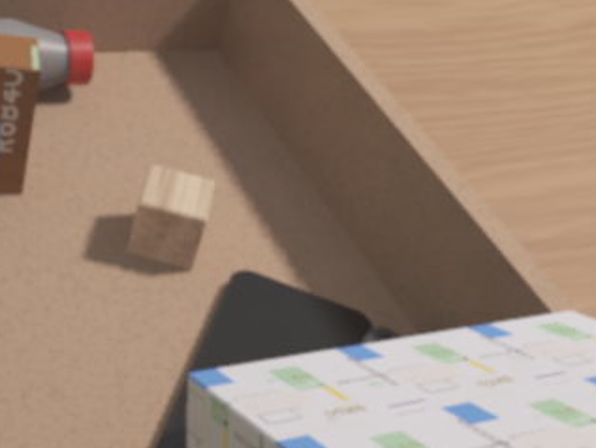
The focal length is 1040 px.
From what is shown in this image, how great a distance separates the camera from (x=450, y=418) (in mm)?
294

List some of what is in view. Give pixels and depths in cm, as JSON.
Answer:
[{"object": "block", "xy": [170, 217], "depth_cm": 47.7}]

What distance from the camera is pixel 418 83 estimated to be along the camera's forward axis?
711mm

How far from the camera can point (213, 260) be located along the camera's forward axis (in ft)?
1.66

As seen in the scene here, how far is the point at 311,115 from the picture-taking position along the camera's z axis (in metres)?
0.57

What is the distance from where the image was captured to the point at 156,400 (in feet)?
1.41

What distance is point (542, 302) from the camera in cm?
43.5
